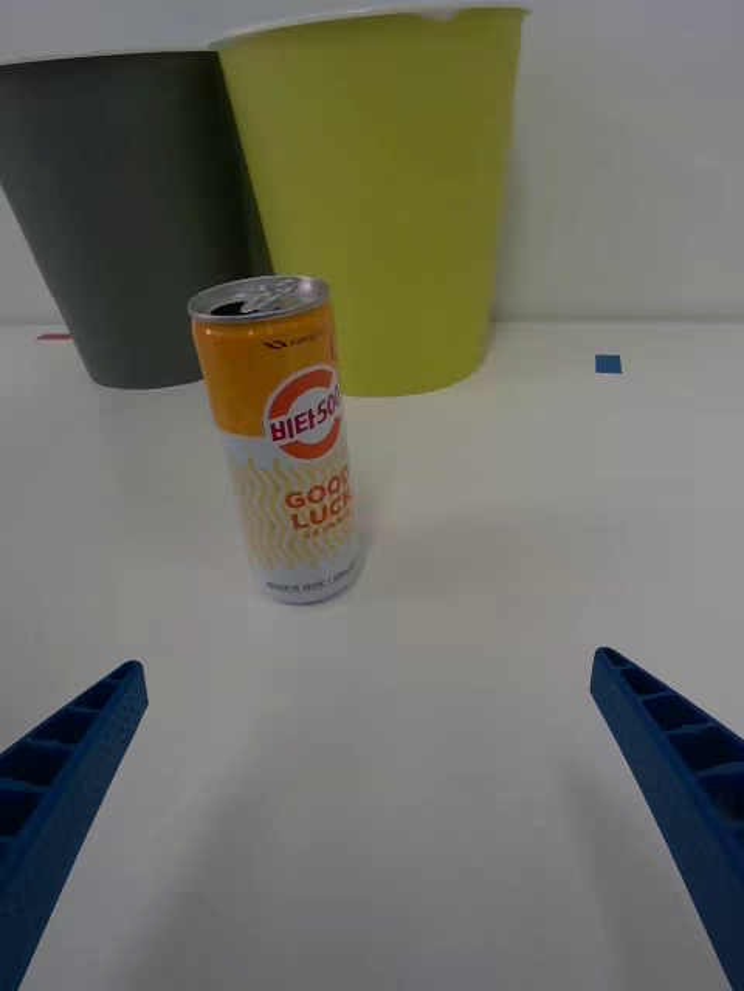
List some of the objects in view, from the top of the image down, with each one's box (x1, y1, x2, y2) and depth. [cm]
- yellow-green bin: [215, 8, 527, 396], 34.9 cm
- dark gray bin: [0, 51, 268, 389], 41.0 cm
- orange and white can: [189, 276, 361, 604], 20.4 cm

